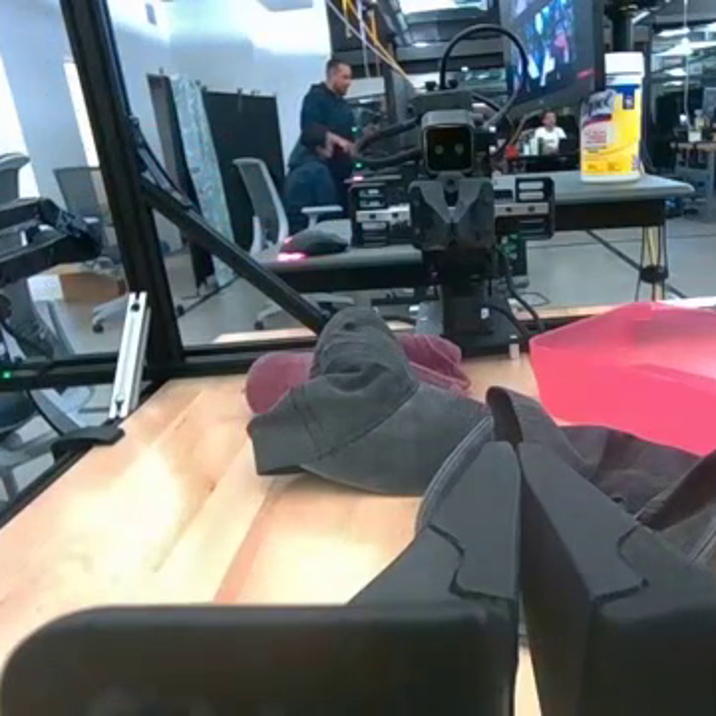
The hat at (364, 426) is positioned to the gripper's left.
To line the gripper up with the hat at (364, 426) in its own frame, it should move 8 cm to the left and 17 cm down.
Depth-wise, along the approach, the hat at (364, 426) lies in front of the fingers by 36 cm.
